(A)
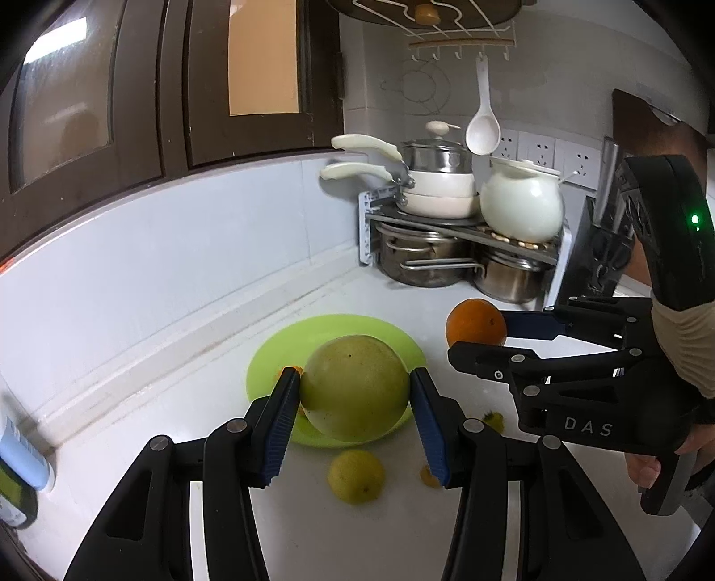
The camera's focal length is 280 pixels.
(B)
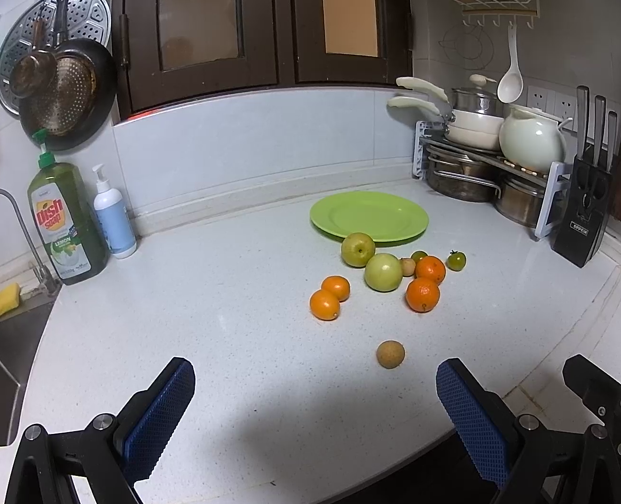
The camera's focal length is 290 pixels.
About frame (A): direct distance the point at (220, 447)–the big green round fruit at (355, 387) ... 0.054 m
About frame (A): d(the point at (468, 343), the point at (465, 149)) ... 0.442 m
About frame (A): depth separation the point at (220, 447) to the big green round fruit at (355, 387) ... 0.036 m
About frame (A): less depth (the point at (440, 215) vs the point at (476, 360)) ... the point at (476, 360)
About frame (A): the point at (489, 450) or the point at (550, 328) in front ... the point at (489, 450)
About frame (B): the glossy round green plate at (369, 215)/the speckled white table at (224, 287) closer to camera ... the speckled white table
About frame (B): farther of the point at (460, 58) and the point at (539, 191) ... the point at (460, 58)
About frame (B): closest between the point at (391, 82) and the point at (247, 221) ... the point at (247, 221)
